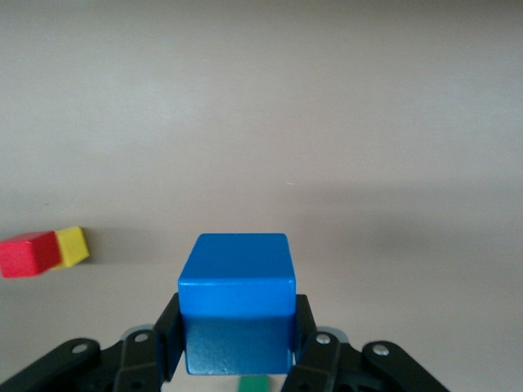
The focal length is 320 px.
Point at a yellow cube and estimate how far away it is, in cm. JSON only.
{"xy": [72, 244], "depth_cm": 47.2}
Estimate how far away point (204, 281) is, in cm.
13.1
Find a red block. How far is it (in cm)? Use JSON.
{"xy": [29, 254], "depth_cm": 40.0}
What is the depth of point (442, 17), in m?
0.424
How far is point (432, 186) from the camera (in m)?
0.464
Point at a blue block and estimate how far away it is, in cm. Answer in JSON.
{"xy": [237, 307], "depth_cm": 13.2}
